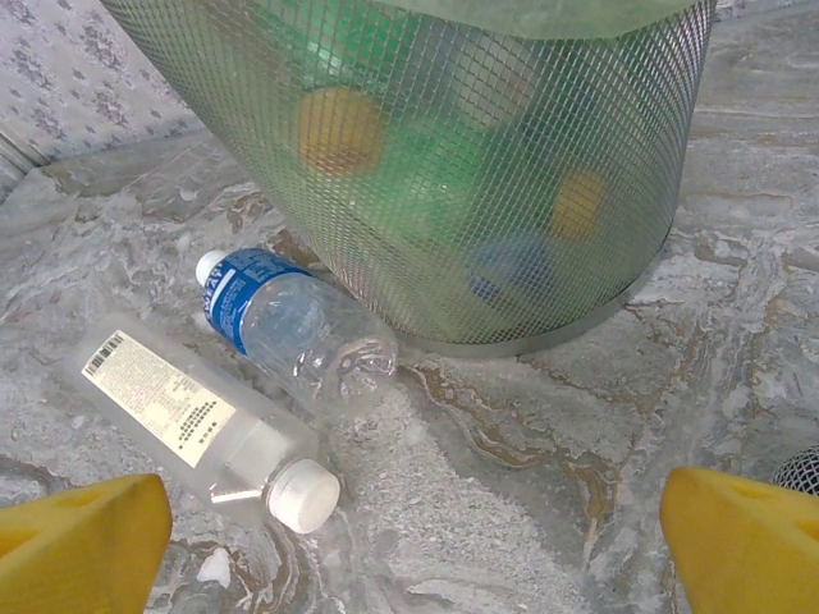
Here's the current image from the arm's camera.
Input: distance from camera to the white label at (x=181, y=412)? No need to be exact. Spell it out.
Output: Two hundred fifty-four millimetres.
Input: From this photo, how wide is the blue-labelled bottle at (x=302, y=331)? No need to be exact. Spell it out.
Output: Fifty-nine millimetres.
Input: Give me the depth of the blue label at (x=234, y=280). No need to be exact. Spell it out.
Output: Two hundred ninety-one millimetres.
